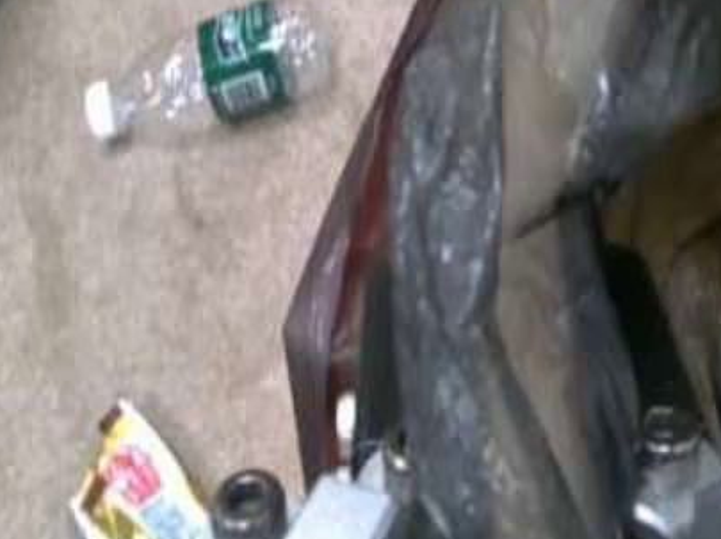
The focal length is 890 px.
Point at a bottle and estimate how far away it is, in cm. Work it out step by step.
Pixel: (253, 59)
Edges: (88, 126), (319, 33)
Span in pixels = sqrt((319 - 88)^2 + (126 - 33)^2) = 249 px
True span ≈ 19.0 cm
Depth = focal length * true span / span in pixels = 890 * 19.0 / 249 = 67.9 cm
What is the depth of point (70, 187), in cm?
70.6
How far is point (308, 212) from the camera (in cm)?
66.2
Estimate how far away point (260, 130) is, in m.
0.71
